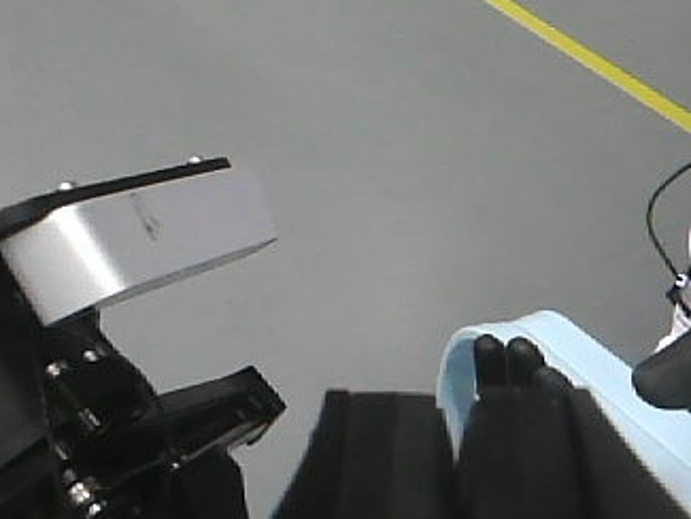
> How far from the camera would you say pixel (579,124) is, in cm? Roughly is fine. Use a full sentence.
Seen from the camera, pixel (579,124) lies at a depth of 208 centimetres.
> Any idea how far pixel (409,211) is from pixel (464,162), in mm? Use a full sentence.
Going straight from pixel (409,211) to pixel (464,162) covers 190 millimetres.
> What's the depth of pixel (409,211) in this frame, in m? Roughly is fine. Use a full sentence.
Measured from the camera, pixel (409,211) is 1.84 metres away.
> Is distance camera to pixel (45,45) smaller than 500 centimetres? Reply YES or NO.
YES
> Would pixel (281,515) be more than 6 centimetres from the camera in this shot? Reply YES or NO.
YES
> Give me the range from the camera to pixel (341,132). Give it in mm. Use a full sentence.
The estimated depth of pixel (341,132) from the camera is 2020 millimetres.
